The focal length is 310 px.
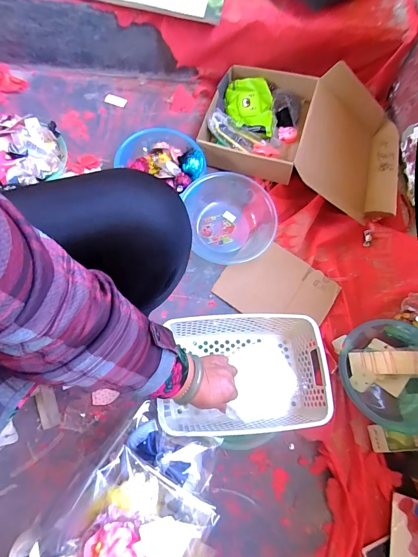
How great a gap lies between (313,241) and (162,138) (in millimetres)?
484

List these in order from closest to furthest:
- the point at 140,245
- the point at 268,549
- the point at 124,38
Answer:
the point at 140,245 < the point at 268,549 < the point at 124,38

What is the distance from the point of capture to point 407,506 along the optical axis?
61.6 centimetres

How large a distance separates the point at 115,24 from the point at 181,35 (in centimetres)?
18.1

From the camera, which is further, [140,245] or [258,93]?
[258,93]

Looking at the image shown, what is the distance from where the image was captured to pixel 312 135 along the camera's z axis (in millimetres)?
812

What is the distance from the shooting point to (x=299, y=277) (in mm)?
780

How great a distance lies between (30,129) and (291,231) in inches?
27.33

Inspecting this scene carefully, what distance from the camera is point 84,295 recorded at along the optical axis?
25.9 cm

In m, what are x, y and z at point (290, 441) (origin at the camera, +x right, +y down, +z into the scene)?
(0.173, 0.344, 0.659)

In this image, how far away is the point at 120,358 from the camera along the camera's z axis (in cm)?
32.3

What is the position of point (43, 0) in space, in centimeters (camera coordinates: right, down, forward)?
(-41.6, -70.0, 78.6)

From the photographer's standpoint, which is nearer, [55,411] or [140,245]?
[140,245]

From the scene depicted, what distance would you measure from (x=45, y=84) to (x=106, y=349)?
1.026 m

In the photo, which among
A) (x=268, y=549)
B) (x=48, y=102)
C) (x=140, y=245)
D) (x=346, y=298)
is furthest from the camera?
(x=48, y=102)

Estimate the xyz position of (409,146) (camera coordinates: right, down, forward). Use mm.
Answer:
(582, -383, 906)

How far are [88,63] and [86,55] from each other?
0.082ft

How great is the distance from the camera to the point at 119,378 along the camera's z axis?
0.342 metres

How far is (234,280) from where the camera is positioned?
771 millimetres

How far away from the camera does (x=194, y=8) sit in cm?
105.2

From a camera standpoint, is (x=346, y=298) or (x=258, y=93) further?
(x=258, y=93)

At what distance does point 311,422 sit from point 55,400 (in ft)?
1.614

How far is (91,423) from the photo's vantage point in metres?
0.634
